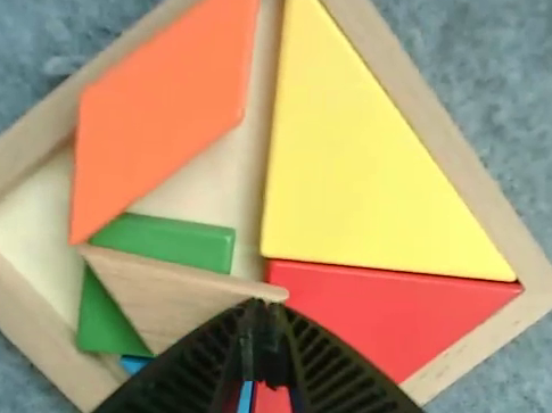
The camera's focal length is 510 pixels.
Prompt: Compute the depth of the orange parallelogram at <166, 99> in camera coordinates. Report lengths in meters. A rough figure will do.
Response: It's about 0.11 meters away.

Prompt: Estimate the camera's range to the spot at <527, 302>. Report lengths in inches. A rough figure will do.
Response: Approximately 5 inches.

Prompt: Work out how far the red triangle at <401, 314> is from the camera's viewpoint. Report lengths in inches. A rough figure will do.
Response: That's 5 inches.

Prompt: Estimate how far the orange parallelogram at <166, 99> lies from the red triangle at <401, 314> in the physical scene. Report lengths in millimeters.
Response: approx 78 millimeters

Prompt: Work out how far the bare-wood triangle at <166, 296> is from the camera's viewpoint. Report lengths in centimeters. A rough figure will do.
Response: 12 centimeters, roughly.

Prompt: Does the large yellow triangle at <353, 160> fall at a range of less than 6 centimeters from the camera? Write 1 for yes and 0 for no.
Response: 0

